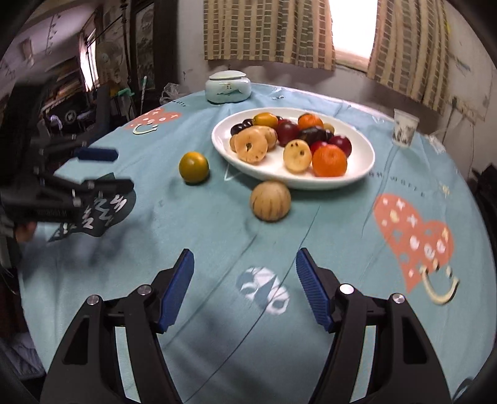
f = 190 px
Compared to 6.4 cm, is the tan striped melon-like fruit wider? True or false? false
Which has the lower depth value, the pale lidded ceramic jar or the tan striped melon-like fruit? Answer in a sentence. The tan striped melon-like fruit is in front.
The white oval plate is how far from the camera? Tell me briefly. About 19.0 cm.
